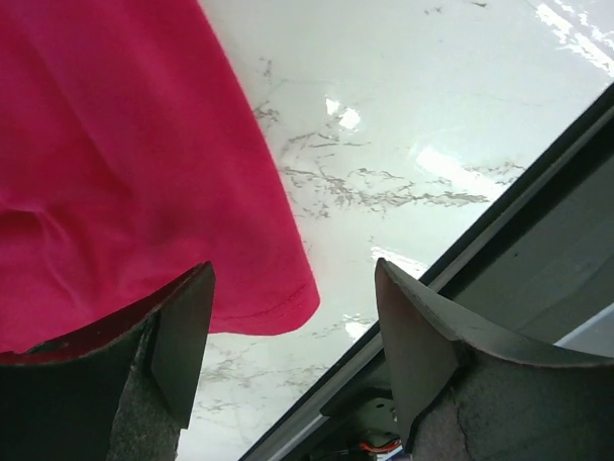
* **lateral gap to the red cloth near (121, 170) (inches; positive means right):** -3
* **the red cloth near (121, 170) depth value (inches):** 6
